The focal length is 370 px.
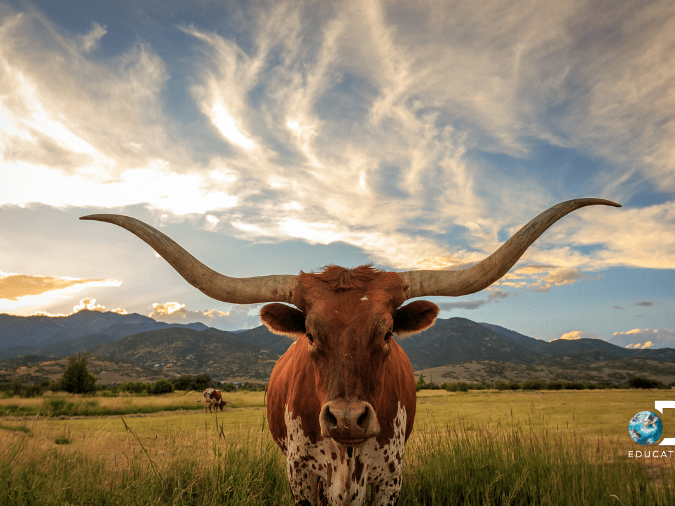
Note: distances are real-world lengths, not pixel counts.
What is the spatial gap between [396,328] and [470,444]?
4124mm

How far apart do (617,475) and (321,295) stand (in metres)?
5.55

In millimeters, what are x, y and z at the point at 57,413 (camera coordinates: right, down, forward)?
(-15718, 9170, 21442)

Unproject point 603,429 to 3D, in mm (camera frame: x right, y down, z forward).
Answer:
(9955, 6653, 13281)

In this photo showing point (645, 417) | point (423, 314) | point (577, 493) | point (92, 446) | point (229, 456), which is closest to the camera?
point (423, 314)

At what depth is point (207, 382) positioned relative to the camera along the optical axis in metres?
48.6

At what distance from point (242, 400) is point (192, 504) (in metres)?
28.2

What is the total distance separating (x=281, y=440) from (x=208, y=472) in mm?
1451

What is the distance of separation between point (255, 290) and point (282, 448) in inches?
108

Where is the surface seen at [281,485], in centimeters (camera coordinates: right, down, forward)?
(-81, 347, 549)

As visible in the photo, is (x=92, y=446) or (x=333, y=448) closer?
(x=333, y=448)

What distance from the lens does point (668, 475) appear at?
5917 millimetres

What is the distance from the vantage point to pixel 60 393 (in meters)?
37.0

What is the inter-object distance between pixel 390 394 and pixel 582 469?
12.0 ft

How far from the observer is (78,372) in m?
40.6

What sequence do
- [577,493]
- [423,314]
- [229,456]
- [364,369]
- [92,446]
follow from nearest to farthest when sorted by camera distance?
1. [364,369]
2. [423,314]
3. [577,493]
4. [229,456]
5. [92,446]

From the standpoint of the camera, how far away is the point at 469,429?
828cm

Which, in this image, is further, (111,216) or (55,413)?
(55,413)

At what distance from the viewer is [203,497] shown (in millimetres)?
4984

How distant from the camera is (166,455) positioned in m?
6.14

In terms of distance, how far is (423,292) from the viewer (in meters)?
3.61

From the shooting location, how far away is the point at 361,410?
106 inches

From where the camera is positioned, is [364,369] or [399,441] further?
[399,441]
